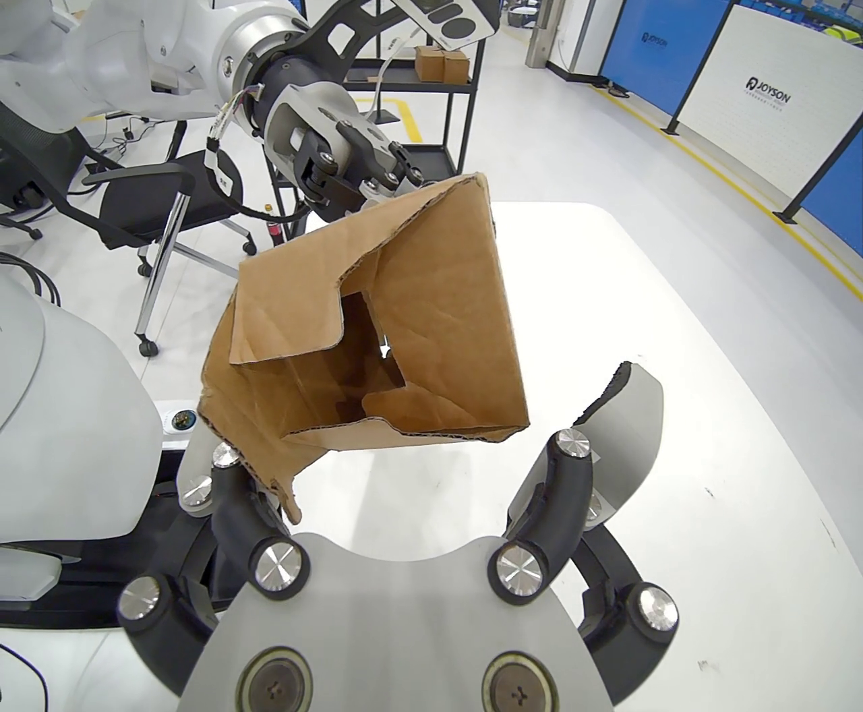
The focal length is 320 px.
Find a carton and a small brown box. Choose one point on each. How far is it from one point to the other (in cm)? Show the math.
Carton: at (408, 292), depth: about 10.4 cm
Small brown box: at (429, 58), depth: about 105.9 cm
Difference across the image: about 101.1 cm
Depth difference = 105.9 - 10.4 = 95.5 cm
Distance = sqrt(difference across the image^2 + depth difference^2) = sqrt(101.1^2 + 95.5^2) = 139.1 cm
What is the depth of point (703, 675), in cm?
22.9
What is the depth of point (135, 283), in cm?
140.4
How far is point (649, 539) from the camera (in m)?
0.29
